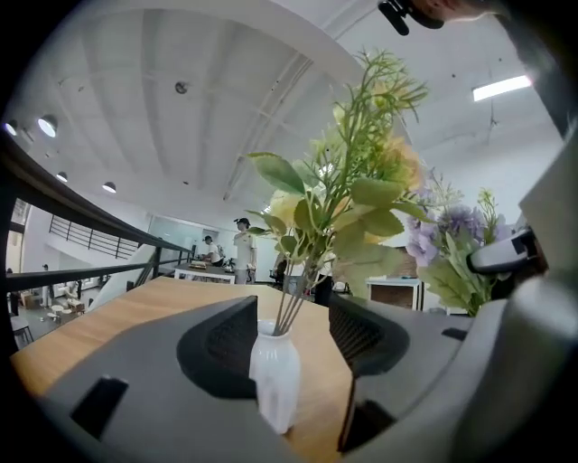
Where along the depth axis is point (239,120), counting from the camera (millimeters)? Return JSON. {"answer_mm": 2249}
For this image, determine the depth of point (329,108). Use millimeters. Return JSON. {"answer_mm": 1856}
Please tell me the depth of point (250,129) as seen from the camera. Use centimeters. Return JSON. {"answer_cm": 233.2}
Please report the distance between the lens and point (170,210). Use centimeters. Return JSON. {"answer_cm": 437.6}
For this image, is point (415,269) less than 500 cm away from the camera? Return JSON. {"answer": true}
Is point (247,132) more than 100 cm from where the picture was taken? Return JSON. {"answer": true}
